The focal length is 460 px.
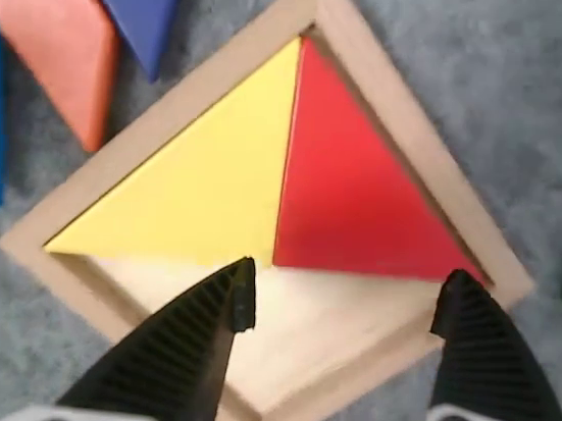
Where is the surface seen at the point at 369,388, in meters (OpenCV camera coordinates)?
(0.032, 0.064, 0.167)

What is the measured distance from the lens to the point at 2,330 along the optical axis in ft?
0.534

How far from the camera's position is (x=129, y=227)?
5.52 inches

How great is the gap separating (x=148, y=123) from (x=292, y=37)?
0.046 m

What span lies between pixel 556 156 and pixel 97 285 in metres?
0.153

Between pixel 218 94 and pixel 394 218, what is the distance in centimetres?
6.4

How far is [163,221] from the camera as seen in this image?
140mm

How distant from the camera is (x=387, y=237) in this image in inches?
5.66

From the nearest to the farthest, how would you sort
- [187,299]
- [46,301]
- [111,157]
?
1. [187,299]
2. [111,157]
3. [46,301]

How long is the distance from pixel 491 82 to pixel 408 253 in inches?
2.25

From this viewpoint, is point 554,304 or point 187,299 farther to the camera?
point 554,304

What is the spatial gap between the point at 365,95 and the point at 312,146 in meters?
0.020

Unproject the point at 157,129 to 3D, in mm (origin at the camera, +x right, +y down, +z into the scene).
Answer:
(-35, -23, 130)

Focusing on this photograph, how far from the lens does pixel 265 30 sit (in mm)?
120

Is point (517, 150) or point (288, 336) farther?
point (288, 336)

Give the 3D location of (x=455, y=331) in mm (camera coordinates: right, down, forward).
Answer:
(37, 26, 98)

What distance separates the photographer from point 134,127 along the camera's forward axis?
0.130 m

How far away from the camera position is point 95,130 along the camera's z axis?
13.0 cm

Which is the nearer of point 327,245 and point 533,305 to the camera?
point 327,245

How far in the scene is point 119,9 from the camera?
0.383ft

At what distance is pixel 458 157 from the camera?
144 millimetres

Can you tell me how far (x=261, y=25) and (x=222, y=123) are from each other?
0.028 meters

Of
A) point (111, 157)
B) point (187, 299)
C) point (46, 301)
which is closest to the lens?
point (187, 299)
